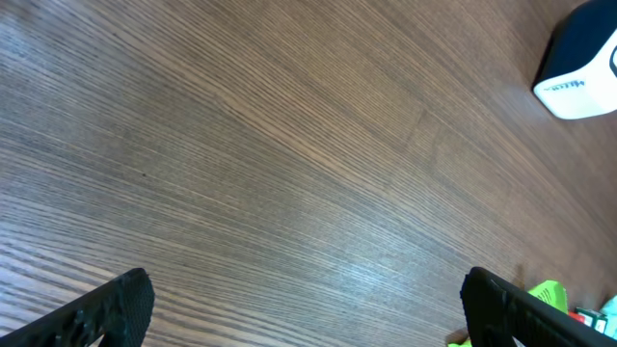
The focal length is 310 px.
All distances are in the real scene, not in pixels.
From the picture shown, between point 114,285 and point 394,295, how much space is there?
268mm

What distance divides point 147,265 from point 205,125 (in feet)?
0.318

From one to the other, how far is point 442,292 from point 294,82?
0.263m

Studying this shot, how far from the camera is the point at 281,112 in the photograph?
0.752 ft

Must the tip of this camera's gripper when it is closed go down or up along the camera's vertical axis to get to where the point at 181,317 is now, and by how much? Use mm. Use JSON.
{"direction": "down", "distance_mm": 63}

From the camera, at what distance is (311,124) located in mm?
241

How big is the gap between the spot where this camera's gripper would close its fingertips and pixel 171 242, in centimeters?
14.0

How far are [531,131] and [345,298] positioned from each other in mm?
304

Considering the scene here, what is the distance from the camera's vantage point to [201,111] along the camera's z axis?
204mm

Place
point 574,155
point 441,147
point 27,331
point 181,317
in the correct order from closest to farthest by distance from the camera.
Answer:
point 27,331 → point 181,317 → point 441,147 → point 574,155

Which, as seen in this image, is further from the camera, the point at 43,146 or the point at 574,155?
the point at 574,155

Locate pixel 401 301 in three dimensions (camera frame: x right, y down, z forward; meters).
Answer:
(0.089, 0.122, 0.301)

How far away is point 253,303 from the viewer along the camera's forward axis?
9.14 inches

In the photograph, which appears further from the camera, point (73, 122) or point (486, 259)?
point (486, 259)

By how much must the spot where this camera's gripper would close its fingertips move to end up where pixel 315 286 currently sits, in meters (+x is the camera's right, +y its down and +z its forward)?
(0.006, 0.058, 0.161)

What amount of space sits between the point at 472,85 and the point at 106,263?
1.151 ft

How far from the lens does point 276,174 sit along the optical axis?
0.759 feet

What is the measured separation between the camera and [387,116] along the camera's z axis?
0.273 m

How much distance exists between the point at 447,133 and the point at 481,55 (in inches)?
3.68

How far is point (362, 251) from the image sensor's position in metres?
0.274

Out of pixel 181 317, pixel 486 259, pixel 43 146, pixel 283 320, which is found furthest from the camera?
pixel 486 259

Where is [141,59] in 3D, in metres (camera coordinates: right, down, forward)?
(-0.101, -0.069, 0.186)

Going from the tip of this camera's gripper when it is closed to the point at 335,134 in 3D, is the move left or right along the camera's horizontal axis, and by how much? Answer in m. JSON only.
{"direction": "right", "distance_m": 0.023}

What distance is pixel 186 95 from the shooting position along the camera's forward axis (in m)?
0.199

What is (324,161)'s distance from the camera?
0.816ft

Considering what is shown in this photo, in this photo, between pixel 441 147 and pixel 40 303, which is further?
pixel 441 147

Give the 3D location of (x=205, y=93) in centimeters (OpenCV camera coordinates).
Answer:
(-6.8, -5.3, 20.4)
